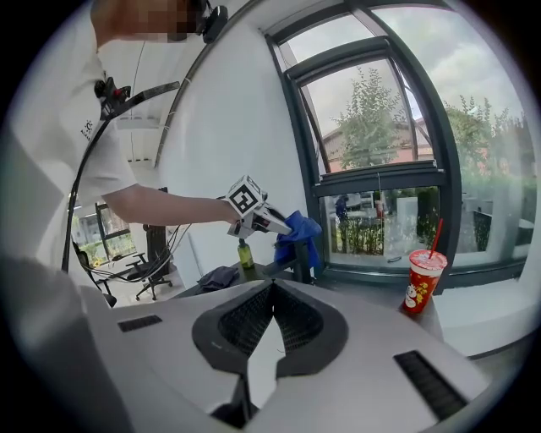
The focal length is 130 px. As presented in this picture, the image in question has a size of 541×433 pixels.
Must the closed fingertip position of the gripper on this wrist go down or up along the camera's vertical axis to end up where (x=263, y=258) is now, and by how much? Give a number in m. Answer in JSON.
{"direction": "down", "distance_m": 0.196}

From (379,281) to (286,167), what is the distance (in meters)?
0.883

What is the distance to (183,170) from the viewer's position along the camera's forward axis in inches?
50.97

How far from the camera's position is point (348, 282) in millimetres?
716

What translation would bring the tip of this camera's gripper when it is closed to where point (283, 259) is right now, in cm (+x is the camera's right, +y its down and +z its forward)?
(3.8, 7.6, 27.1)

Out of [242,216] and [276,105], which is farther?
[276,105]

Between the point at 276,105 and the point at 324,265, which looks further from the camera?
the point at 324,265

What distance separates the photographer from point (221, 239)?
1.014 metres

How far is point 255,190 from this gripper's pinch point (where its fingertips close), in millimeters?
213

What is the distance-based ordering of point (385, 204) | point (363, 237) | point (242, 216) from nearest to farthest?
1. point (242, 216)
2. point (385, 204)
3. point (363, 237)

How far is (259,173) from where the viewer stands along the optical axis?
2.118 feet

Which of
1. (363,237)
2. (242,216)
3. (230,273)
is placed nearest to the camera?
(242,216)

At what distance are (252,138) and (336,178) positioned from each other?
508mm

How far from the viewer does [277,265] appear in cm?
34.9

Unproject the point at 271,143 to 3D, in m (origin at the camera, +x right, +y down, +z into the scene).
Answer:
(-0.009, -0.378, 0.600)

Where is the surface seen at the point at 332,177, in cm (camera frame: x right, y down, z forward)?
(32.7, -22.0, 65.0)

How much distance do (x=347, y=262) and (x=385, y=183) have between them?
647 mm

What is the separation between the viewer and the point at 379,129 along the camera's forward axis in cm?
50.4

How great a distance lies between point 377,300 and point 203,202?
0.933 meters

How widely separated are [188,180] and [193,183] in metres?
0.187

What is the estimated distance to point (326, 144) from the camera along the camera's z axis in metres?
0.711

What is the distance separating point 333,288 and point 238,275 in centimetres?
60.2

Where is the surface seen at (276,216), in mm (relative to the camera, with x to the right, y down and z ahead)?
(10, 0, 371)

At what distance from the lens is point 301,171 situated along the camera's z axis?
0.689 meters

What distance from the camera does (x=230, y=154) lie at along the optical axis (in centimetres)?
74.9

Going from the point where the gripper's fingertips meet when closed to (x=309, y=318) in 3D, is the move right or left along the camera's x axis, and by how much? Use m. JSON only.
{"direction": "right", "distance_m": 0.029}

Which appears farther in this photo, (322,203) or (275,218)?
(322,203)
